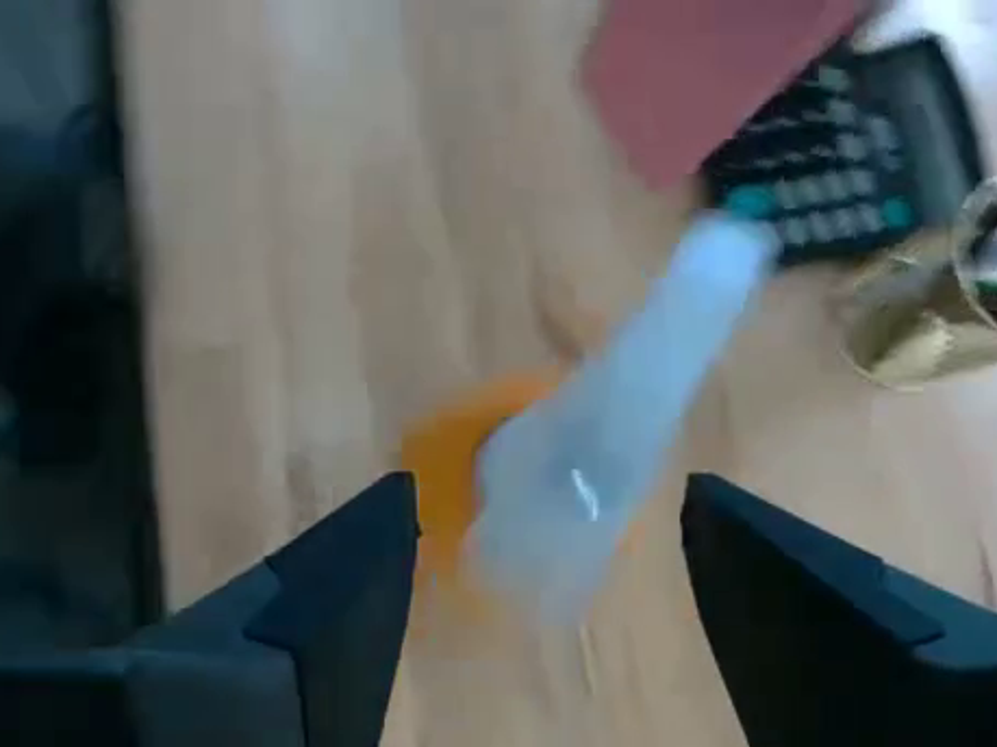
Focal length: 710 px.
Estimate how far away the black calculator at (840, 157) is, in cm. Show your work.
Actual span ≈ 15.1 cm
Edges: (726, 210), (963, 101)
Span in the image = sqrt((963 - 726)^2 + (210 - 101)^2) = 261 px
Distance = focal length * actual span / span in the image = 710 * 15.1 / 261 = 41.1 cm
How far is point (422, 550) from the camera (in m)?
0.364
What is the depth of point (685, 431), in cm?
38.7
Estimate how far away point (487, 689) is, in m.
0.356
